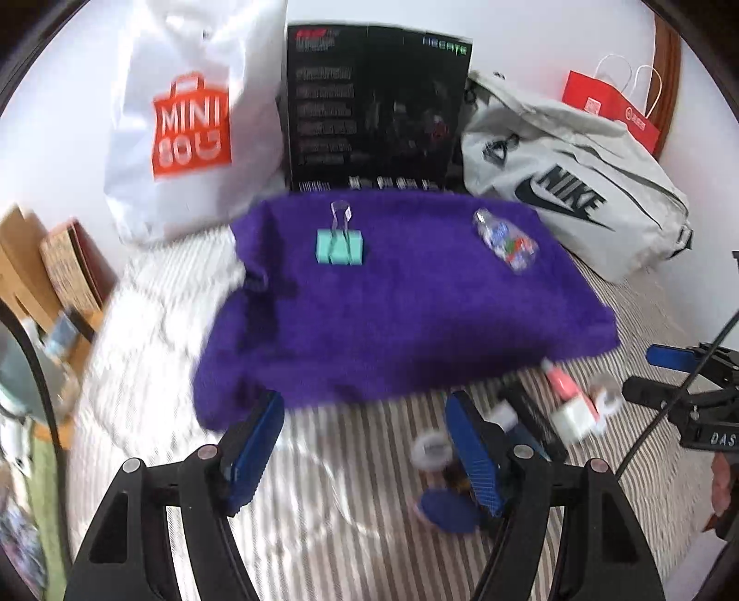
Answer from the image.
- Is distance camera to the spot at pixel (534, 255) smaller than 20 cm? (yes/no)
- no
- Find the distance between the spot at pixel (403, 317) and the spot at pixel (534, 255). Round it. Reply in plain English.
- About 17 cm.
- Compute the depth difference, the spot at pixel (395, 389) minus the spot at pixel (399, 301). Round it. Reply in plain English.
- My estimate is -6 cm.
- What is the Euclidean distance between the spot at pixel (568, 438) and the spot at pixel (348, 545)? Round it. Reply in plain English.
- Straight line: 17 cm.
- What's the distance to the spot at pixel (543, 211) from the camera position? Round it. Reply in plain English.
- Looks like 30 cm.
